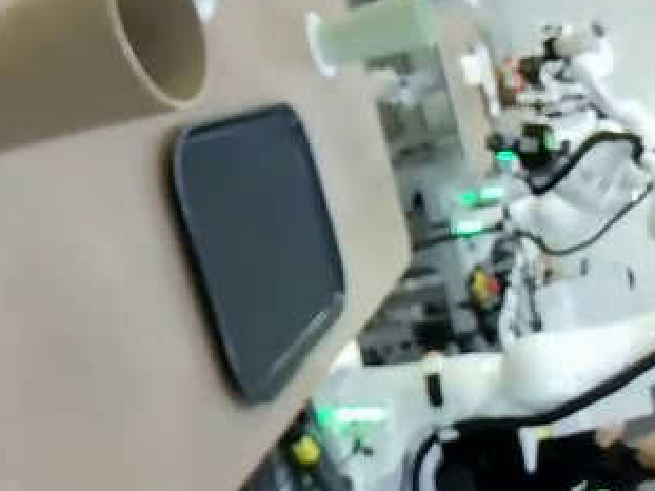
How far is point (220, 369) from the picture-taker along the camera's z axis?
2.130 feet

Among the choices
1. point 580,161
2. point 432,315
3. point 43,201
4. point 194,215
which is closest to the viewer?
point 43,201

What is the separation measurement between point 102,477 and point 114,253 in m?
0.160

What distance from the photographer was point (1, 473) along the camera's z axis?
1.296ft

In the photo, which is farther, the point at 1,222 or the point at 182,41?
the point at 1,222

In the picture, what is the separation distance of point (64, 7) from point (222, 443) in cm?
41.8

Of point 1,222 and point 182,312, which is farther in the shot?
point 182,312

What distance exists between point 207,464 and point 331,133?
1.879ft

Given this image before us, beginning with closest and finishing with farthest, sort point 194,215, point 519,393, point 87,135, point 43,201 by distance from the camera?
point 43,201 < point 87,135 < point 194,215 < point 519,393

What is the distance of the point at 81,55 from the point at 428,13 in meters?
0.790

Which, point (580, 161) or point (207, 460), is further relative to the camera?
point (580, 161)

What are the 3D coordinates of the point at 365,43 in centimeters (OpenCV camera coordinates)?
(5.4, -27.9, 103.7)

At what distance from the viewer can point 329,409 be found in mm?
1200

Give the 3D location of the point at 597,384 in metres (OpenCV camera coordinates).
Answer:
(0.396, 0.202, 1.068)

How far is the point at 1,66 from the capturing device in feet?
1.095

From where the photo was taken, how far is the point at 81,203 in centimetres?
51.4

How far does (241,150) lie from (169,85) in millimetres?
394

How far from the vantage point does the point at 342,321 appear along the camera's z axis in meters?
0.944

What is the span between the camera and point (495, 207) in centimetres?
283.4

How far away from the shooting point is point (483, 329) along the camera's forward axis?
281.0 centimetres

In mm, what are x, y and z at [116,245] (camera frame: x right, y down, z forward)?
(-153, 0, 546)

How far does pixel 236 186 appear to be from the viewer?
0.746 meters

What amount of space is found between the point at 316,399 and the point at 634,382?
1.630 feet
